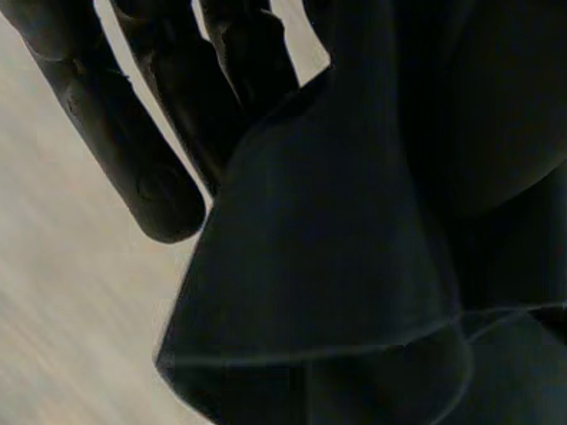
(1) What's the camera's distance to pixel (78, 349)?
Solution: around 61.2 centimetres
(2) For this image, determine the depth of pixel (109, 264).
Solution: around 61.5 centimetres
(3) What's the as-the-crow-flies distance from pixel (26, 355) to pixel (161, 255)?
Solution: around 17.3 centimetres
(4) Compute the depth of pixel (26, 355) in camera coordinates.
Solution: around 59.8 centimetres
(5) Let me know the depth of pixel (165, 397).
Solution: around 64.2 centimetres
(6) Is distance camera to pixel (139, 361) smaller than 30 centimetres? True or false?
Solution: false
